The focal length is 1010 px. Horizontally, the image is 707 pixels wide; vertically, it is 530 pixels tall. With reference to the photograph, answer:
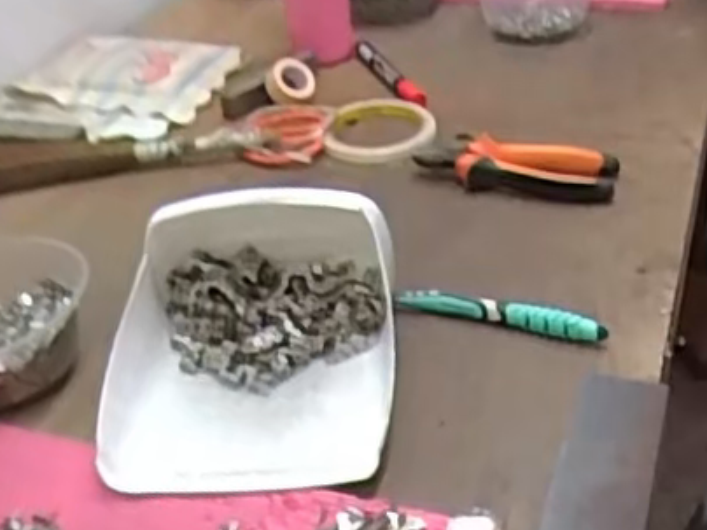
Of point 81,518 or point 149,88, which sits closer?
point 81,518

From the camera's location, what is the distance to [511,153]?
75.0 centimetres

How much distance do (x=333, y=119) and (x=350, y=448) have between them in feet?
1.253

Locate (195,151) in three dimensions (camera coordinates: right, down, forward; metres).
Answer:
(-0.127, -0.092, 0.823)

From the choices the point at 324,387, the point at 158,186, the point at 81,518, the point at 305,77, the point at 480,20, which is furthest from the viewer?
the point at 480,20

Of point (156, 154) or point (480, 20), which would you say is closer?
point (156, 154)

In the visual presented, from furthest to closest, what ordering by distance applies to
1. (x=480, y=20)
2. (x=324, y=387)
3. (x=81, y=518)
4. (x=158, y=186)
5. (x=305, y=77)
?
(x=480, y=20) → (x=305, y=77) → (x=158, y=186) → (x=324, y=387) → (x=81, y=518)

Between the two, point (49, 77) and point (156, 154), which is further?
point (49, 77)

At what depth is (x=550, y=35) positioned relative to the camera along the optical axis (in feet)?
3.201

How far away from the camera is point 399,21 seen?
3.435 feet

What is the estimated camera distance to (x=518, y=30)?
995mm

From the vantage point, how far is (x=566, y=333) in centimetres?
60.2

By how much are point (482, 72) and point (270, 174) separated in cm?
23.4

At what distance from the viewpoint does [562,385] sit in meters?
0.570

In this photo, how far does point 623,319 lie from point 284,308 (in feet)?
0.680

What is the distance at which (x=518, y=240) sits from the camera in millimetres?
718

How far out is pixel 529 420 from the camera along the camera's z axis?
1.800 ft

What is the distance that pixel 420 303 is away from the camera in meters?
0.638

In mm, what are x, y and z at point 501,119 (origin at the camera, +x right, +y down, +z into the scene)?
(126, -124, 850)

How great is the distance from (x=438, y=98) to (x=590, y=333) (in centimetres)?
33.2

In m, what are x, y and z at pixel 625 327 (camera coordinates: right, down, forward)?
(0.166, 0.038, 0.612)

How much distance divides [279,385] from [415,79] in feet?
1.316

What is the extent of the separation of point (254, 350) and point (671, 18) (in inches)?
23.93
